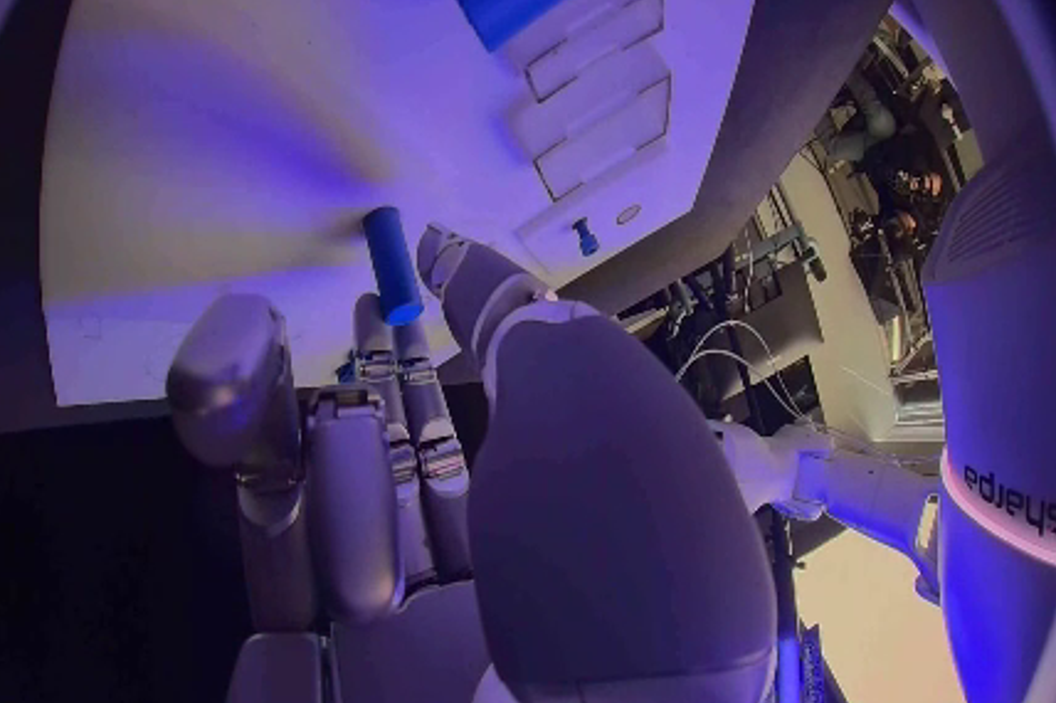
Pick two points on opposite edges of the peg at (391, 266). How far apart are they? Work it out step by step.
Actual size ≈ 4.4 cm
Edges: (377, 208), (406, 325)
Apparent size = sqrt((406 - 377)^2 + (325 - 208)^2) = 121 px
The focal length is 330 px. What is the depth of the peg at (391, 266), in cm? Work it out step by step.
Depth = focal length * actual size / apparent size = 330 * 4.4 / 121 = 12.0 cm
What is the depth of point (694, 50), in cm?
11.4
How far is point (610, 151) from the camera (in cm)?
14.2
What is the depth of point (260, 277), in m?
0.135
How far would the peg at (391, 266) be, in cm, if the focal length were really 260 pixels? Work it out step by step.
Depth = focal length * actual size / apparent size = 260 * 4.4 / 121 = 9.5 cm
